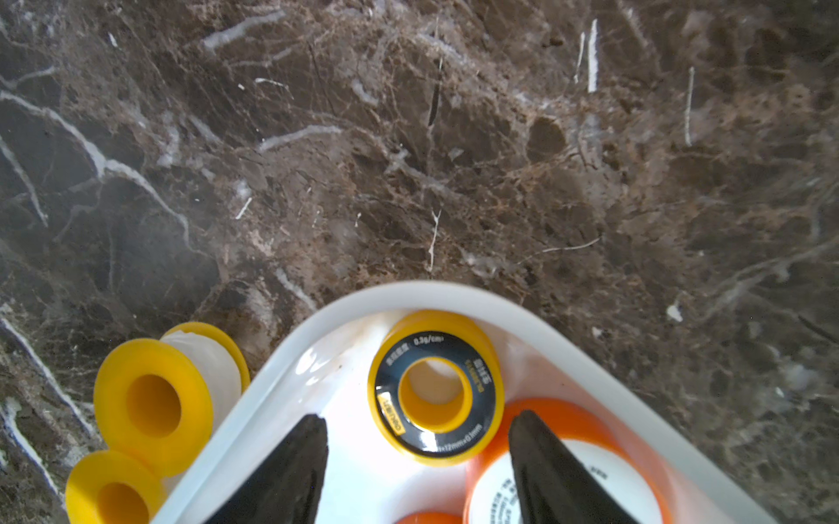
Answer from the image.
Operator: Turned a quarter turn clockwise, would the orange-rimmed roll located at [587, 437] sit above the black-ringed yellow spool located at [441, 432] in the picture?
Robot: no
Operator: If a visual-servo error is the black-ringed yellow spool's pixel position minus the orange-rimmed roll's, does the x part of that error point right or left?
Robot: left
